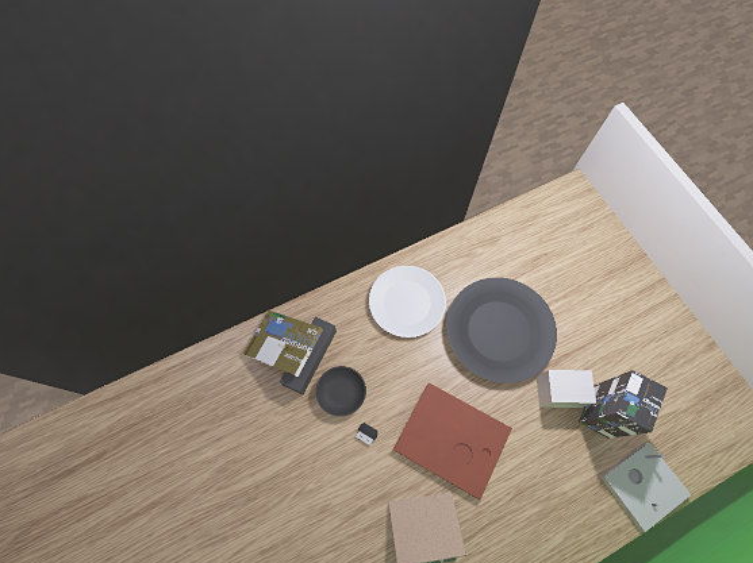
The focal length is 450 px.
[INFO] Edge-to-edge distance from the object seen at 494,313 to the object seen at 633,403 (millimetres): 94
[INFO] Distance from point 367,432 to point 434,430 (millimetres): 121
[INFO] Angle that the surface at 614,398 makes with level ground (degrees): 89
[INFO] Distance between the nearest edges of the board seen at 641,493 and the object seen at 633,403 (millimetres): 41
